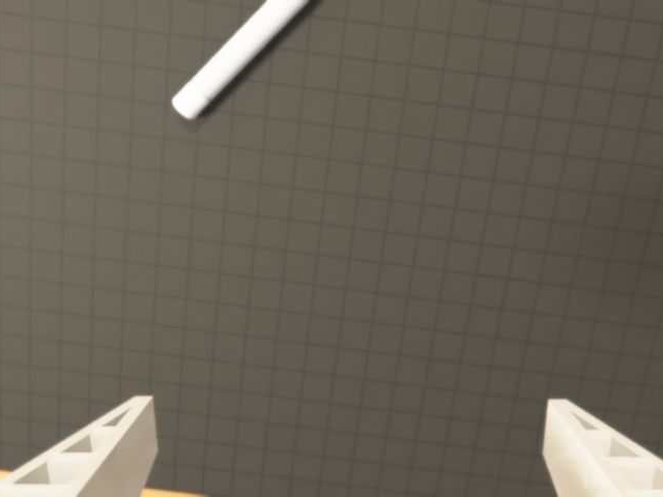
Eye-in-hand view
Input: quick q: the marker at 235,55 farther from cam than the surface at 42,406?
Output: No
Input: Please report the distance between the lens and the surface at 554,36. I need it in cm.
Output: 32.5 cm
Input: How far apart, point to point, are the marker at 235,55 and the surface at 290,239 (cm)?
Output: 9.9 cm
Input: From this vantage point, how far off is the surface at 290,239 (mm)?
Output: 357 mm
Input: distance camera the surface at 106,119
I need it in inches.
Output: 13.6 in
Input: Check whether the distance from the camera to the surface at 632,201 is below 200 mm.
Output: No
